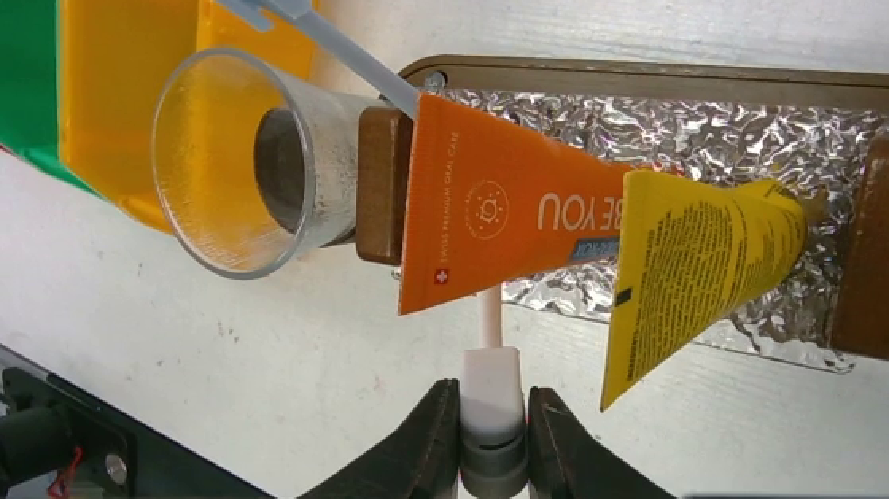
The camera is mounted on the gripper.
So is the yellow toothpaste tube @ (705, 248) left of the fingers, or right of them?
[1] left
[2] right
[2] right

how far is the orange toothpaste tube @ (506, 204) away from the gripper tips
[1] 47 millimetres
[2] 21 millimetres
[1] 47 millimetres

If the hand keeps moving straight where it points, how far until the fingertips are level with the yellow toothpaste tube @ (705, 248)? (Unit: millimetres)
15 millimetres

